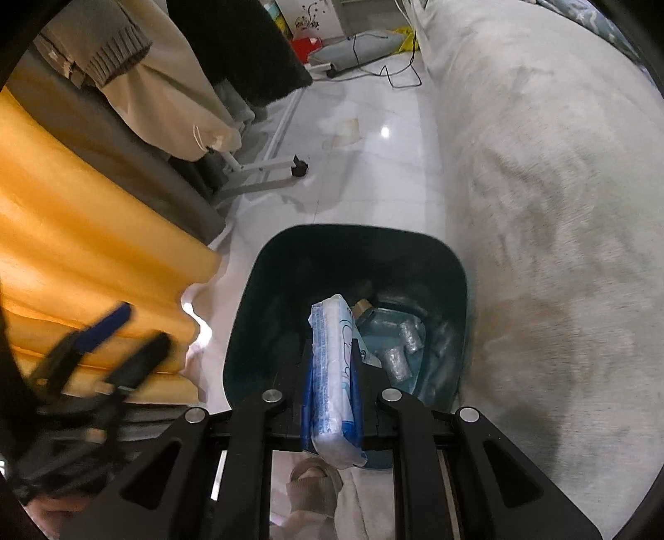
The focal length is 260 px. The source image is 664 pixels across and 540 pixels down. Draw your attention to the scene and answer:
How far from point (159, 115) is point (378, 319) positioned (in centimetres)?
57.0

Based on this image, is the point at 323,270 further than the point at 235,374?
Yes

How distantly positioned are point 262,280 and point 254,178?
1.942 feet

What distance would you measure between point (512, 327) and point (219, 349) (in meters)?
0.623

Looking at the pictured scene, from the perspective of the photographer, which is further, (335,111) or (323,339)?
(335,111)

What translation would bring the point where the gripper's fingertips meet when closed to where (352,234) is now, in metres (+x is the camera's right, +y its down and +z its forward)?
(0.020, -0.084, 0.134)

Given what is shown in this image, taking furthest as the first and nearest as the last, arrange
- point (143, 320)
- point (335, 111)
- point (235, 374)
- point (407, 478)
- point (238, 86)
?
point (335, 111), point (143, 320), point (238, 86), point (235, 374), point (407, 478)

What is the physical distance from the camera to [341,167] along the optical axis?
2.150ft

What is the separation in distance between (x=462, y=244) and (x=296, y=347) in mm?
268

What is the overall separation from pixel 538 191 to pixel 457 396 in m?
0.170

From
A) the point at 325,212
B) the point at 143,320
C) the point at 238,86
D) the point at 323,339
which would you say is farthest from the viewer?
the point at 325,212

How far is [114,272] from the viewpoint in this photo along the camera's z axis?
0.404 m

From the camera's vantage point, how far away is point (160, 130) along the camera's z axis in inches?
13.41

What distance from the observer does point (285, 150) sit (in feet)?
2.469

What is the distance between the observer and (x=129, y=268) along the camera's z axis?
442 millimetres

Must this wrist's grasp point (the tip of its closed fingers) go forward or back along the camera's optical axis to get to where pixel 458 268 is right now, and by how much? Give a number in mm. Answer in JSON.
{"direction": "forward", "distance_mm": 76}

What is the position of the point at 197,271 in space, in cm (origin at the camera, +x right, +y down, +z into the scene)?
(-34.6, -2.4, 59.3)

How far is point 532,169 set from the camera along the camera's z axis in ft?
0.359

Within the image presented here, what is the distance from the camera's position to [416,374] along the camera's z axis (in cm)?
43.0

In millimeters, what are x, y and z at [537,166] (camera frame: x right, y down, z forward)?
(124, -69, 104)

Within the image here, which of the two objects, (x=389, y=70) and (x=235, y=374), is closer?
(x=235, y=374)

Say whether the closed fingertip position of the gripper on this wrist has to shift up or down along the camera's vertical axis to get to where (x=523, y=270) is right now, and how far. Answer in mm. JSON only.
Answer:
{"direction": "up", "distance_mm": 42}

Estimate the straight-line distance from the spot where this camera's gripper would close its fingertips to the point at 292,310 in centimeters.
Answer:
22.5

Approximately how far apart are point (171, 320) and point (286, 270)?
0.401 metres

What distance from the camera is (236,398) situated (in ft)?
0.768

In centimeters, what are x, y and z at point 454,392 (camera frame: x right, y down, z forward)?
(10.3, 9.4, 18.2)

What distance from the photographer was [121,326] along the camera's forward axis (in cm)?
14.5
